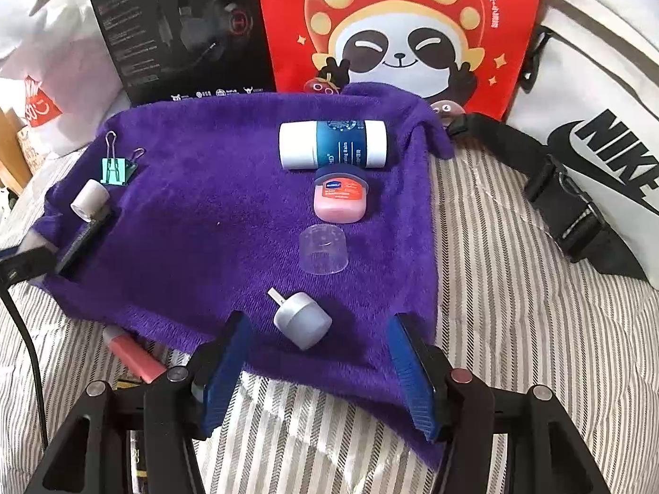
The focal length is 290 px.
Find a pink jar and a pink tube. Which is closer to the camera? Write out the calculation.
Pink jar: pixel (341, 187), depth ~ 18.0 cm
Pink tube: pixel (120, 343), depth ~ 14.1 cm
Compare the depths: 14.1 < 18.0
Closer: pink tube
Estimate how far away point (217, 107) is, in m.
0.24
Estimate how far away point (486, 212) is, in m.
0.19
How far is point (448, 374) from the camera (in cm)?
7.4
